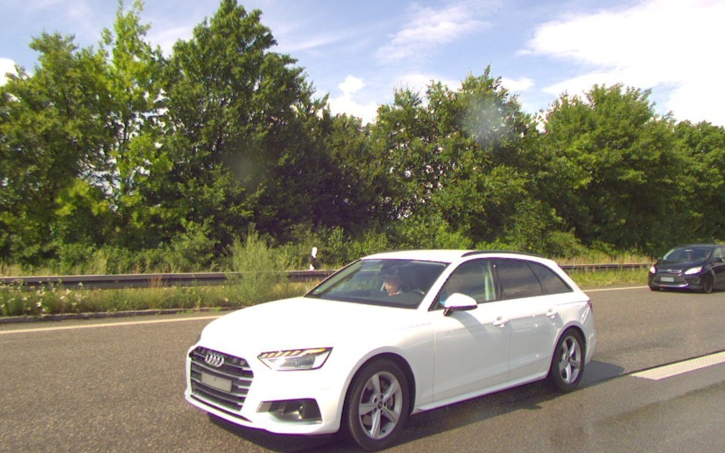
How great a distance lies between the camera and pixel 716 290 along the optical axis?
20307 millimetres

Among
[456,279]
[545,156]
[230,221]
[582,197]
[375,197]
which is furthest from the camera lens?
[582,197]

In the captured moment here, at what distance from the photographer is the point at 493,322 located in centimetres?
528

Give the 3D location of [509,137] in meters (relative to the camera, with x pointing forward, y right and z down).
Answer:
(26.87, 6.36, -3.72)

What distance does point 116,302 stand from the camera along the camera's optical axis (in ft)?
39.2

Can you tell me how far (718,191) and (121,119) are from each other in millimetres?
38884

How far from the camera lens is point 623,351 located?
8.42 m

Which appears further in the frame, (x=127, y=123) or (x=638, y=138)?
(x=638, y=138)

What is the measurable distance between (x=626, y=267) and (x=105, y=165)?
2114cm

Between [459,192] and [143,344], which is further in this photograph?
[459,192]

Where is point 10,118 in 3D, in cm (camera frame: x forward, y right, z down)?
(1609, -994, -294)

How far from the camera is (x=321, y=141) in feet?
83.8

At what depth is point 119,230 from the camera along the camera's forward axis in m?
17.5

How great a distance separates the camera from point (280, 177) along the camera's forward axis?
62.8 feet

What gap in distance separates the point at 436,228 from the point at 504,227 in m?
3.48

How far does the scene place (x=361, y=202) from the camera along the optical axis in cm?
2347

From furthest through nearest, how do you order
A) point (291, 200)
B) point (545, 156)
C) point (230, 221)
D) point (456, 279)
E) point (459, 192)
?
point (545, 156), point (459, 192), point (291, 200), point (230, 221), point (456, 279)

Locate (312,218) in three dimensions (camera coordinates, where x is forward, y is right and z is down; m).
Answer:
(22.40, -1.93, -0.29)

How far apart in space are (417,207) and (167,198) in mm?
13427

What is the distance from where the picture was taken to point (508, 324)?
5.43 m

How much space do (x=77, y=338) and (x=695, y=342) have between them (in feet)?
30.7

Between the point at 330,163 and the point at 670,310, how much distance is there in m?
13.3

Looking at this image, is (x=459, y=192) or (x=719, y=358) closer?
(x=719, y=358)
